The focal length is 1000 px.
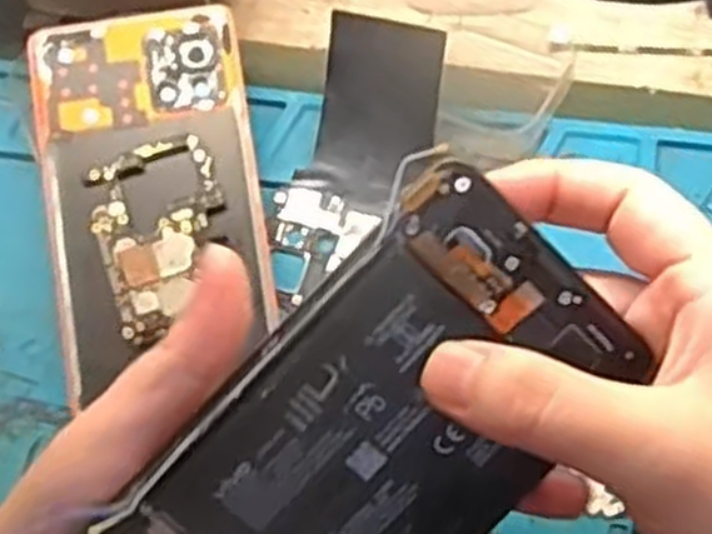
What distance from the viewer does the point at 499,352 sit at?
0.769 ft

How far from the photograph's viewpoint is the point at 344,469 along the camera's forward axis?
247 mm

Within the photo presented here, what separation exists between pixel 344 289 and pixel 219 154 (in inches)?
6.11

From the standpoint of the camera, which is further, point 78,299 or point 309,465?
point 78,299

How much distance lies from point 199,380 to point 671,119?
0.760 feet

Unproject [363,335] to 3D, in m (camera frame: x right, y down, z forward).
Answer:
(0.002, 0.017, 0.243)

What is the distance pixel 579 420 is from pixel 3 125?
0.293 m

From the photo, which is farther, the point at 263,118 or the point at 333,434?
the point at 263,118

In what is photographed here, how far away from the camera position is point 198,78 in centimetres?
39.6

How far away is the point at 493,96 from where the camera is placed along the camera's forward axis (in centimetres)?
40.4

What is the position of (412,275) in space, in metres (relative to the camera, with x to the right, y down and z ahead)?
(0.014, 0.002, 0.243)

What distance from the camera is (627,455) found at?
0.684 feet

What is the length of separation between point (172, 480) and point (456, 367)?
0.074m

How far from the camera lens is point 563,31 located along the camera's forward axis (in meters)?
0.413

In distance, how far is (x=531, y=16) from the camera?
16.53 inches

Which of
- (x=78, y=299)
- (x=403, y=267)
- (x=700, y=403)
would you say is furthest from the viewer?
(x=78, y=299)

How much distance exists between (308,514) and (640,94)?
234 mm

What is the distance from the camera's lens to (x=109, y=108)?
0.392 meters

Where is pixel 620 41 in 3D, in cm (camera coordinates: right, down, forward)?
(10.8, -9.2, 41.1)

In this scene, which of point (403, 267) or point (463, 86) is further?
point (463, 86)

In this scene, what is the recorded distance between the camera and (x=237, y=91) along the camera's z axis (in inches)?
15.31

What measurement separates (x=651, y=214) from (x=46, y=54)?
249 mm

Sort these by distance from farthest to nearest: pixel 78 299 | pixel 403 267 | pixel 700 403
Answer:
pixel 78 299 > pixel 403 267 > pixel 700 403
